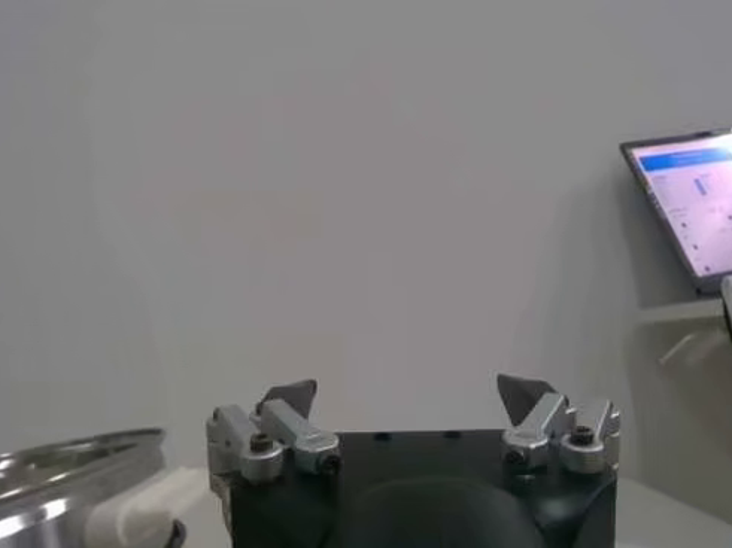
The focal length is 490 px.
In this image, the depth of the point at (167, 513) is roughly 26.5 cm.
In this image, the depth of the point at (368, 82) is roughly 71.0 cm.
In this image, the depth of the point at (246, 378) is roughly 66.0 cm.
